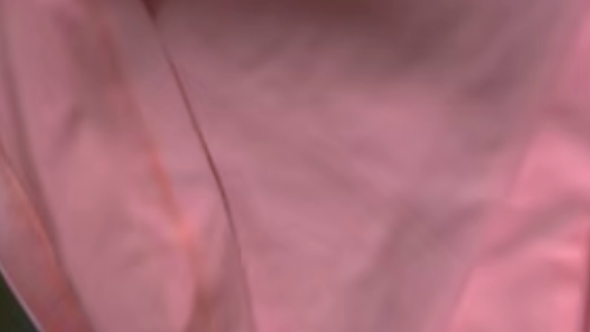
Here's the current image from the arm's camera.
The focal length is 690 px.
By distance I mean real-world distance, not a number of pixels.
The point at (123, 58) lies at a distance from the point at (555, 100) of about 13 cm.
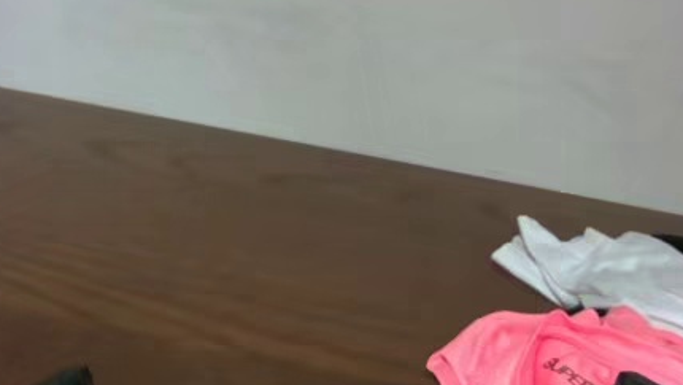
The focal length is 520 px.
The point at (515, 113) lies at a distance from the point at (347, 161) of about 20 cm.
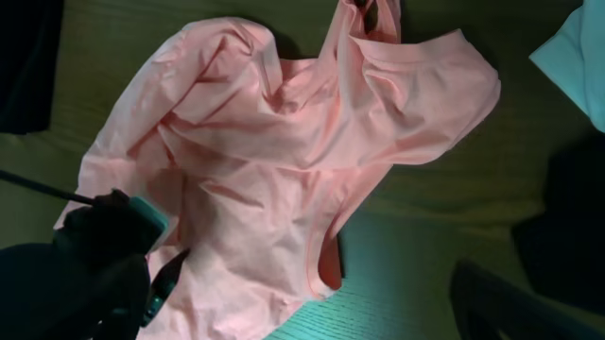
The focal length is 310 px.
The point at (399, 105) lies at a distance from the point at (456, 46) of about 7 cm.
